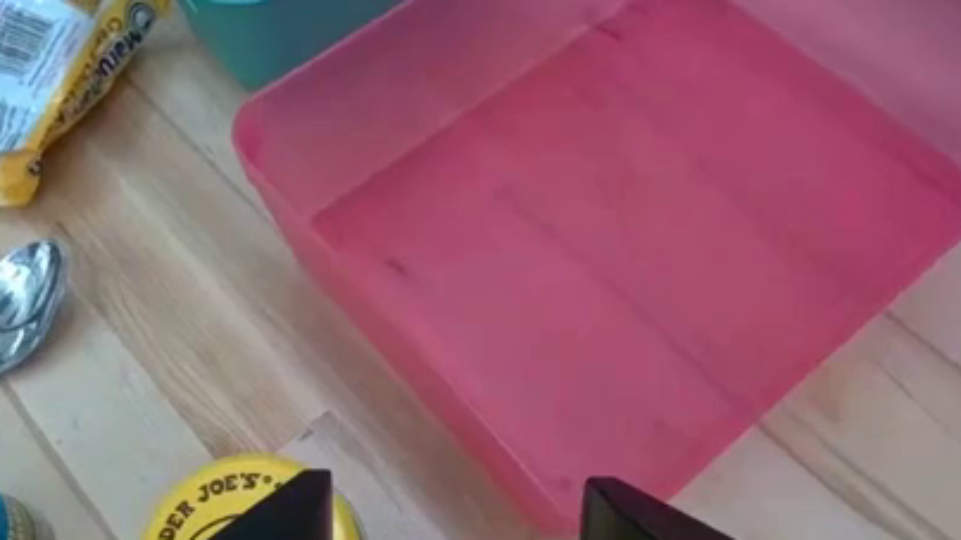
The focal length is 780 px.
From the camera's viewpoint, should the snack packet at pixel (20, 24) be moved right or left to close the sideways gap to the yellow-lidded spice jar at pixel (236, 479)? right
Which side of the yellow-lidded spice jar at pixel (236, 479), left or right from the camera's view, can a gripper come in from sideways with no risk of bumping the snack packet at pixel (20, 24)? right
If a ripple spread out evenly in all directions from the camera, which object would it pass second, the yellow-lidded spice jar at pixel (236, 479) or the snack packet at pixel (20, 24)? the snack packet
Would the snack packet at pixel (20, 24) need a longer hook than the yellow-lidded spice jar at pixel (236, 479) to pull it in to the camera? yes
If y counts upward from the bottom of the image, does max(y of the yellow-lidded spice jar at pixel (236, 479), y of the snack packet at pixel (20, 24)) equal the y of the yellow-lidded spice jar at pixel (236, 479)? no
